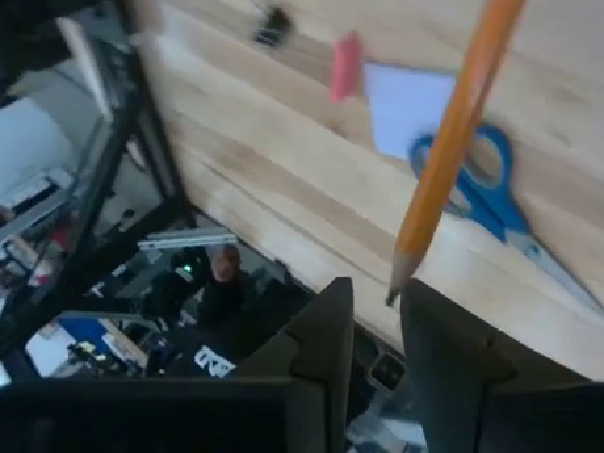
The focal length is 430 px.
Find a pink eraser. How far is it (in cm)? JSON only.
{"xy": [348, 46], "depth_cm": 29.1}
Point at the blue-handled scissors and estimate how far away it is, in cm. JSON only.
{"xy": [490, 209], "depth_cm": 30.7}
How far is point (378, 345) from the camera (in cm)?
59.8
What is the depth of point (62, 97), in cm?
351.2
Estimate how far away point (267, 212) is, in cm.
56.2
